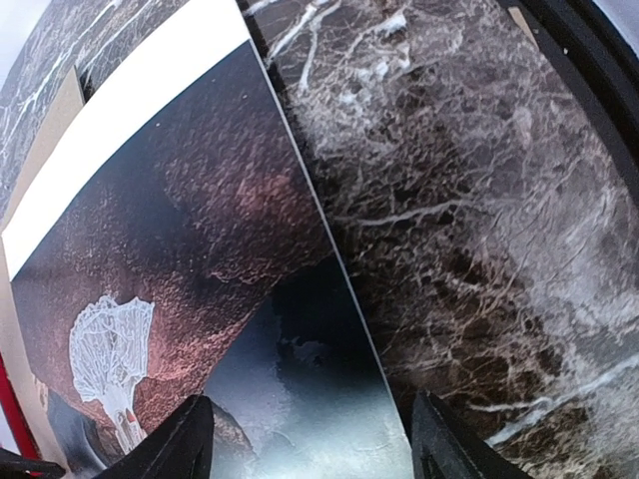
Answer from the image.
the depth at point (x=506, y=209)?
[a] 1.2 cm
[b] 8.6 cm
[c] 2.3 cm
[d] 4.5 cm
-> b
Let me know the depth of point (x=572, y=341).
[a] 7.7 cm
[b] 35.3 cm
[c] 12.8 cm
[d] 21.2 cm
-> a
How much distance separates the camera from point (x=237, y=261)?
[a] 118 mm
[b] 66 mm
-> a
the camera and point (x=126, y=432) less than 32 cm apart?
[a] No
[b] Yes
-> b
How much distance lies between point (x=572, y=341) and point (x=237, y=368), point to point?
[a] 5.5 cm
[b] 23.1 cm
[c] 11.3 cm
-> c
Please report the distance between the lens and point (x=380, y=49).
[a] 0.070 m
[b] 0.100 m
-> b
